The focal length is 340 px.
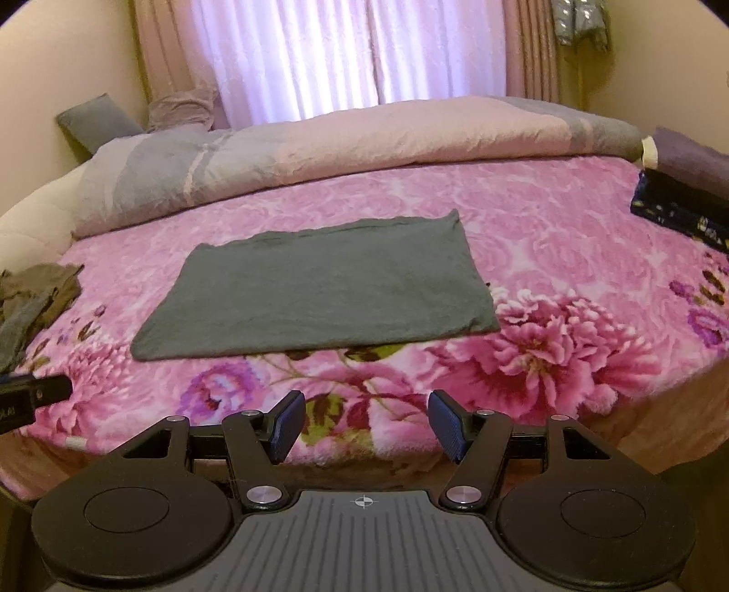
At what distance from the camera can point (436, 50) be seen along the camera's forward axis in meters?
1.47

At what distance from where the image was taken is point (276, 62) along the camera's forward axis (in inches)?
58.44

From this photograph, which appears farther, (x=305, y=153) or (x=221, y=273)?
(x=305, y=153)

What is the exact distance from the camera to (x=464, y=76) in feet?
5.13

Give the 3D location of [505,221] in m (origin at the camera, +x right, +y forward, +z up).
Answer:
(0.241, 0.538, 0.163)

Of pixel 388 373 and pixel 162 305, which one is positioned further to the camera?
pixel 162 305

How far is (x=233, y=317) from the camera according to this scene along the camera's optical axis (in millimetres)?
403

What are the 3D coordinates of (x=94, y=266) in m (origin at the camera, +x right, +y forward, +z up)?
(-0.720, 0.692, 0.132)

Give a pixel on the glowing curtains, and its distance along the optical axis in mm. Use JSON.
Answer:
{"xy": [291, 59], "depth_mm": 1485}

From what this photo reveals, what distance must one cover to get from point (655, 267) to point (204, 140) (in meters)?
1.30

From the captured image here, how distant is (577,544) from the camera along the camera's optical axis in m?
0.04

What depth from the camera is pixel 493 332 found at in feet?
1.14

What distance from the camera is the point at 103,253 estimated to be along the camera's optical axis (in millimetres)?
749

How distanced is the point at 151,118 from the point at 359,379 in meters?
2.13

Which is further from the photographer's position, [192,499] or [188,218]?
[188,218]

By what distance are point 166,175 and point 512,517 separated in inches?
43.07

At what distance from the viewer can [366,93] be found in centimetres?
165.5

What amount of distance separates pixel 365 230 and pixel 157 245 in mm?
520
